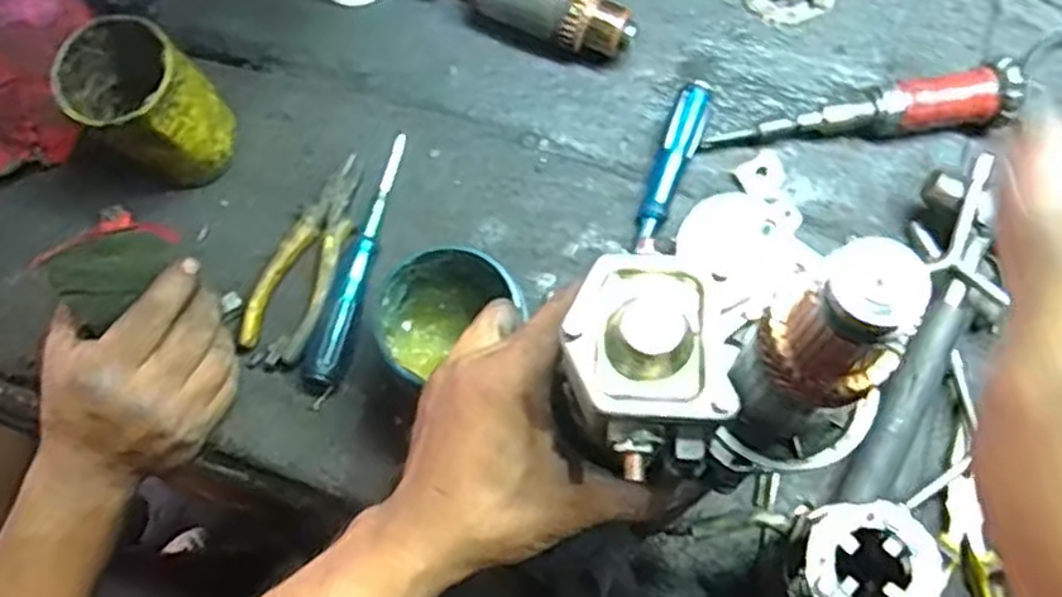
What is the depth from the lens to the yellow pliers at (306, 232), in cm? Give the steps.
Edges: (356, 153), (250, 366)
Actual span parallel to the image plane ≈ 16.5 cm
Span in pixels = √((356 − 250)² + (366 − 153)²) = 238 px
Focal length ≈ 850 px
Depth = focal length × actual span / span in pixels = 850 × 16.5 / 238 = 58.9 cm
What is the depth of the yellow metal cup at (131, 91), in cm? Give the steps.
Edges: (64, 40), (233, 157)
Actual span parallel to the image plane ≈ 13.9 cm
Span in pixels = √((233 − 64)² + (157 − 40)²) = 206 px
Depth = focal length × actual span / span in pixels = 850 × 13.9 / 206 = 57.4 cm
